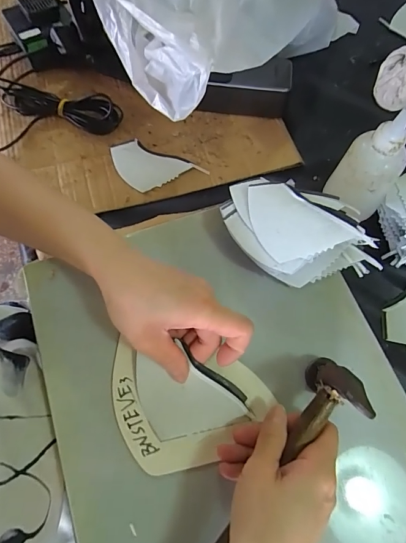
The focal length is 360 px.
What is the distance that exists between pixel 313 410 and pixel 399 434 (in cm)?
9.5

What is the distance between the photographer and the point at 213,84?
430mm

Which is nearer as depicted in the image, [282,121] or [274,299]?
[274,299]

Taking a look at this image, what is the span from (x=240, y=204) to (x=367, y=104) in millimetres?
286

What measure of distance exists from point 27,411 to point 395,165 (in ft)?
1.311

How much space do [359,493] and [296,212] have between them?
23.6cm

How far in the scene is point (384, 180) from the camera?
345 mm

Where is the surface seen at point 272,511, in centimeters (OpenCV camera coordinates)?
(4.2, 14.4, 21.9)

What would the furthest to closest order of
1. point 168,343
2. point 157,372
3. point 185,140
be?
point 185,140 > point 157,372 > point 168,343

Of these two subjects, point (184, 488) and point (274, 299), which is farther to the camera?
point (274, 299)

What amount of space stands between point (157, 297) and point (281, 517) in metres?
0.156

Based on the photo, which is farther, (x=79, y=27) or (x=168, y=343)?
(x=79, y=27)

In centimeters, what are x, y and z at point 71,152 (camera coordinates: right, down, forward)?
(-16.4, -14.9, 44.6)

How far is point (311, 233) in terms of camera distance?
30.3 cm

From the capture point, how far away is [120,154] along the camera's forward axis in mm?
441

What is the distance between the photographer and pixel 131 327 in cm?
26.3

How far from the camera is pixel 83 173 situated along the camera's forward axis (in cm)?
43.1

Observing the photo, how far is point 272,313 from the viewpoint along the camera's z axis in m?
0.334

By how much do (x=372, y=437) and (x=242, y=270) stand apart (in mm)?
182

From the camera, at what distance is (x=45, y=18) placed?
459 mm

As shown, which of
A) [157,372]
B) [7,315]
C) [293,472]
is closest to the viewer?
[293,472]

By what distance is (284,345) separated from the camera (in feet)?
1.068

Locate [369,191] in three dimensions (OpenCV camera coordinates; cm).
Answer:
(17.5, -8.4, 36.3)
